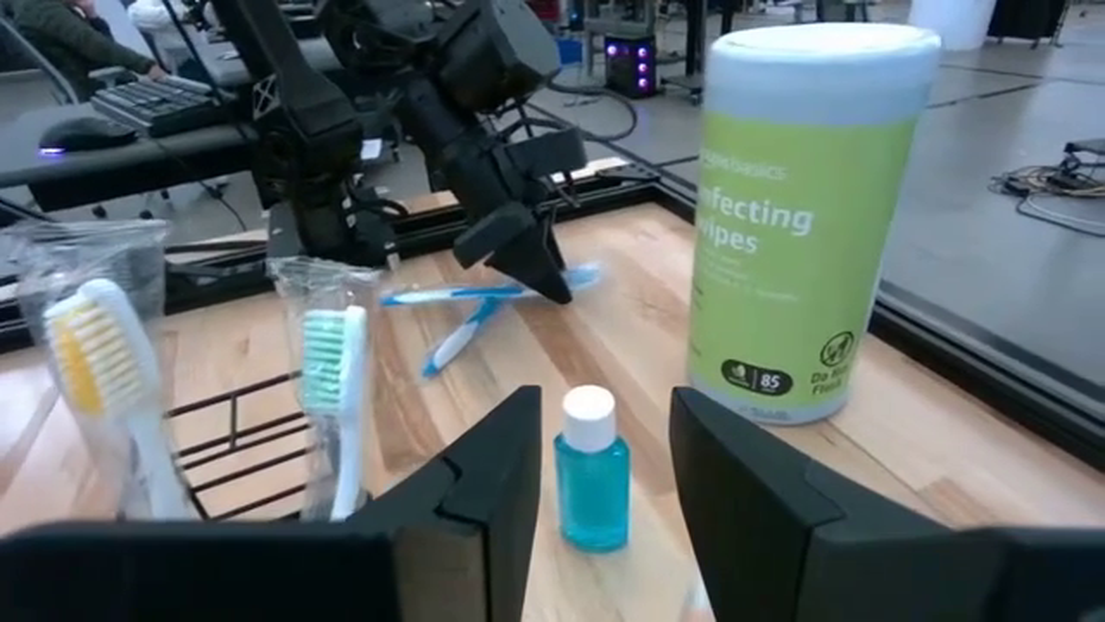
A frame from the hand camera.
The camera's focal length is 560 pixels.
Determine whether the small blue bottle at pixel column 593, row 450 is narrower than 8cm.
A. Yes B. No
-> A
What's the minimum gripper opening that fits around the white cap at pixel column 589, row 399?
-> 2.1cm.
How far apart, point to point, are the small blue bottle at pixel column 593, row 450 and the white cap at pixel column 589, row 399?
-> 2.2cm.
